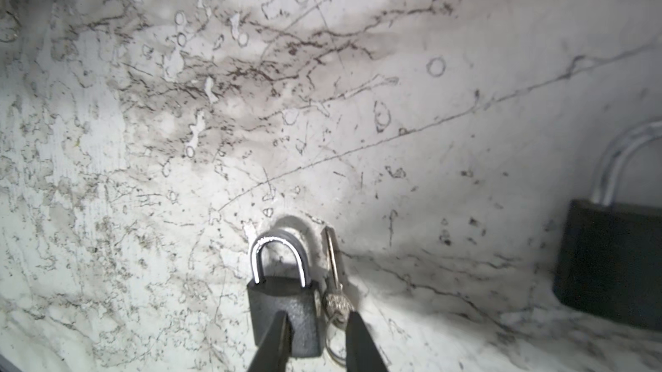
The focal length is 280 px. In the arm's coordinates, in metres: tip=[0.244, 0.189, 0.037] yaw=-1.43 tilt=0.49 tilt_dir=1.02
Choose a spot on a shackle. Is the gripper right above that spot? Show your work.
Shackle: pixel (277, 251)
Where the gripper would land: (339, 289)
Offset right in the image ≈ -0.030 m
Offset up in the image ≈ 0.010 m
Image right, in the arm's axes = (cos(yaw), sin(yaw)) = (cos(-1.43), sin(-1.43)) = (0.140, -0.990)
Image up, in the arm's axes = (-sin(yaw), cos(yaw)) = (0.990, 0.140)
Move = offset right × image right + offset up × image up = -0.030 × (0.140, -0.990) + 0.010 × (0.990, 0.140) = (0.006, 0.031) m
Target = tip + move = (0.244, 0.189) + (0.006, 0.031) = (0.250, 0.220) m
Length of the move = √(0.006² + 0.031²) = 0.032 m
Lined up (within 0.02 m)? 0.032 ≥ 0.02, so no
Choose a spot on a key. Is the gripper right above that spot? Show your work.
Key: pixel (334, 275)
Where the gripper would land: (339, 289)
Offset right in the image ≈ -0.002 m
Offset up in the image ≈ 0.005 m
Image right, in the arm's axes = (cos(yaw), sin(yaw)) = (cos(-1.43), sin(-1.43)) = (0.140, -0.990)
Image up, in the arm's axes = (-sin(yaw), cos(yaw)) = (0.990, 0.140)
Move = offset right × image right + offset up × image up = -0.002 × (0.140, -0.990) + 0.005 × (0.990, 0.140) = (0.005, 0.003) m
Target = tip + move = (0.244, 0.189) + (0.005, 0.003) = (0.249, 0.192) m
Length of the move = √(0.005² + 0.003²) = 0.006 m
Lined up (within 0.02 m)? 0.006 < 0.02, so yes
